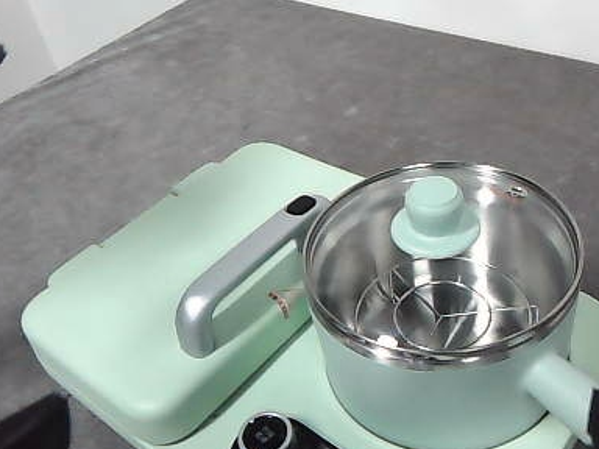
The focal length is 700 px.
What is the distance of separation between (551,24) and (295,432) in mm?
587

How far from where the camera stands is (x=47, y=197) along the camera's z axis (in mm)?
760

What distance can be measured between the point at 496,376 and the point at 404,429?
0.069 meters

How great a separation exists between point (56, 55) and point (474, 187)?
1418 millimetres

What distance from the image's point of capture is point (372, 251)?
1.403 ft

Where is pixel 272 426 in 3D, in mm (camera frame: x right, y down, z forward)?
(-16, 118, 409)

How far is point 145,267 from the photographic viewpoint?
514 mm

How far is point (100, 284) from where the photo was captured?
0.508 m

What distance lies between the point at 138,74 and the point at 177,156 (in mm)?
219

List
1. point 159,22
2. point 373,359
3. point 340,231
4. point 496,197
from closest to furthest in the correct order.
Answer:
point 373,359, point 496,197, point 340,231, point 159,22

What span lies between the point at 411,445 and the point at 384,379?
2.28 inches

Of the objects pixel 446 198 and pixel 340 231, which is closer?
pixel 446 198

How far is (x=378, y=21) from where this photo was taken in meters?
0.946

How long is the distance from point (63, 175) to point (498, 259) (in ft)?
1.774

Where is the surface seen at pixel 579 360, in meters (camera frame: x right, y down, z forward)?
(0.174, 0.085, 0.430)

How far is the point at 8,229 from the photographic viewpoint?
72.7cm

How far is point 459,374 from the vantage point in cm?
34.9

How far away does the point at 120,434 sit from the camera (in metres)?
0.467

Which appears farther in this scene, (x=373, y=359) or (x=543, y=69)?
(x=543, y=69)

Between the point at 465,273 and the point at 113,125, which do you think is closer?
the point at 465,273

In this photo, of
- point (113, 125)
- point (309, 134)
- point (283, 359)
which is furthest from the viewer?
point (113, 125)

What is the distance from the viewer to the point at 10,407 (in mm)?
551

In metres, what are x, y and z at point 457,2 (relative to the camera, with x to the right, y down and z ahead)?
(0.193, -0.270, 0.858)
